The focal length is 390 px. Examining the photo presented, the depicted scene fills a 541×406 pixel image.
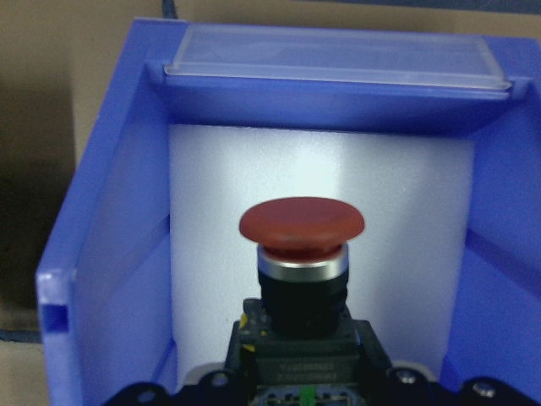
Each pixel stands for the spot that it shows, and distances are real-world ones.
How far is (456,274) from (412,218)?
0.145 ft

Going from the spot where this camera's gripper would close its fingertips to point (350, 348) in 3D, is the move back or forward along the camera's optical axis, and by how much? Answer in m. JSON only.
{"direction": "back", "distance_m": 0.032}

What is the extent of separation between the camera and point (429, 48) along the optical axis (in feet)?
0.612

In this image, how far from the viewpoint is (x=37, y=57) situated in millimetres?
241

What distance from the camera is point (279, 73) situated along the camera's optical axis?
0.177 meters

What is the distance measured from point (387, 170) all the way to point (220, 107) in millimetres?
99

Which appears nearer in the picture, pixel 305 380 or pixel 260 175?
pixel 305 380

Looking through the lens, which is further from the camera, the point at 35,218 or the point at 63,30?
the point at 35,218

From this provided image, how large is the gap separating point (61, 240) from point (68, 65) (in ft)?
0.521

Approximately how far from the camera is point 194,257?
0.775ft

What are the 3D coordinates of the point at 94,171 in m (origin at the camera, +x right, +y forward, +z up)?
(-0.066, 0.145, 0.012)

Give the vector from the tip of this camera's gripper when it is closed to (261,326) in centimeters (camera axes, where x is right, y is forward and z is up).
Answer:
(-1.5, -3.1, 1.7)

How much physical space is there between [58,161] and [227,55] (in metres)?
0.145

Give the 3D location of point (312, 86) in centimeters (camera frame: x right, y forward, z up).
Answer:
(1.8, 17.8, 5.3)

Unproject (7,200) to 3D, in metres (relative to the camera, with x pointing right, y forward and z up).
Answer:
(-0.177, 0.262, 0.002)

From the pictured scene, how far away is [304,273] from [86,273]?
74 millimetres

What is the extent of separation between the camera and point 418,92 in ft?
0.584

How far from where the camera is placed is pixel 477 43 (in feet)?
0.618

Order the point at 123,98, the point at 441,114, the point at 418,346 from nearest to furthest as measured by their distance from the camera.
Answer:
the point at 123,98 → the point at 441,114 → the point at 418,346

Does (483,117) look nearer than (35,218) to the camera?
Yes

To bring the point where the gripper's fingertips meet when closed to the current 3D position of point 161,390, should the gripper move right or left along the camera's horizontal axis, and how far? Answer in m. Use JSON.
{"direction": "left", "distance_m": 0.041}

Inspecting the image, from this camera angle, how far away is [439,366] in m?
0.249

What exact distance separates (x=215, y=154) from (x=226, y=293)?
86mm

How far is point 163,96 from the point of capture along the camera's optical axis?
0.190 metres

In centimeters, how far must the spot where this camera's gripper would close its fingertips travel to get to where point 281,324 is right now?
4.0

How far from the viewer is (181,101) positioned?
195mm

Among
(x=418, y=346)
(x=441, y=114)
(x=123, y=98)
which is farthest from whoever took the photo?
(x=418, y=346)
